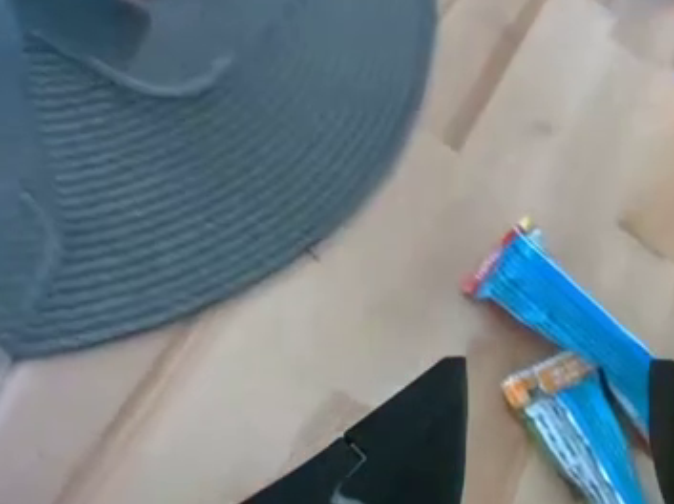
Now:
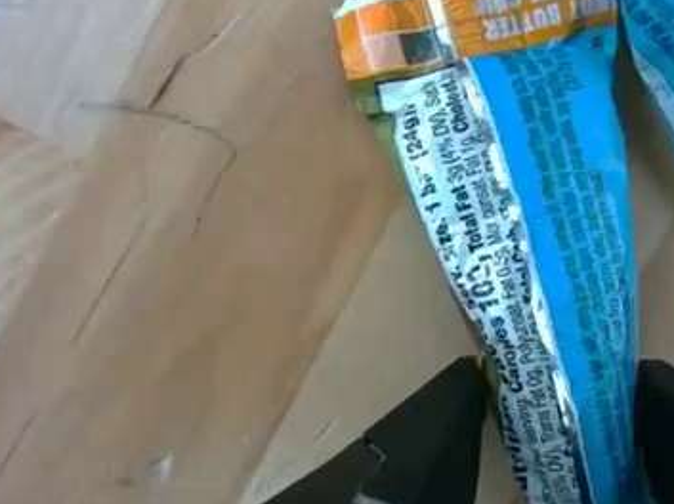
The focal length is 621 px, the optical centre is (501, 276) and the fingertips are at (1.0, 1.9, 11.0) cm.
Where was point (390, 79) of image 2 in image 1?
[527, 405]
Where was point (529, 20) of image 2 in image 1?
[570, 380]
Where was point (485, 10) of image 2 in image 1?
[554, 376]
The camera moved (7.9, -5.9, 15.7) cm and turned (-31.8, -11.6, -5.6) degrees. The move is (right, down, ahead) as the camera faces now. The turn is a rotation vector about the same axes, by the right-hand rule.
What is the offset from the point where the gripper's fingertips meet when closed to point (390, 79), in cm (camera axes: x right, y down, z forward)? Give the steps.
Match in image 1: (527, 405)
Lens distortion: small
Without the rotation = (527, 405) rotated by (31.8, 11.6, 5.6) degrees = (667, 56)
Disparity in x = 667 - 390 = 277 px
Pixels from centre = 667 - 501 = 166 px
Depth = (focal length * move right - pixels from centre * move ahead) / disparity = (621 * 7.9 - 166 * 15.7) / 277 = (4905.9 - 2606.2) / 277 = 2299.7 / 277 = 8.3 cm
Right of the camera = (x - centre x) * depth / focal length = (390 - 501) * 8.3 / 621 = -1.5 cm
Down from the camera = (y - centre y) * depth / focal length = (79 - 276) * 8.3 / 621 = -2.6 cm
From the fingertips = (right, down, depth) - fingertips = (-1.5, -2.6, 8.3) - (1.0, 1.9, 11.0) = (-2.5, -4.5, -2.7) cm
Would closing now pinch that exact spot? no
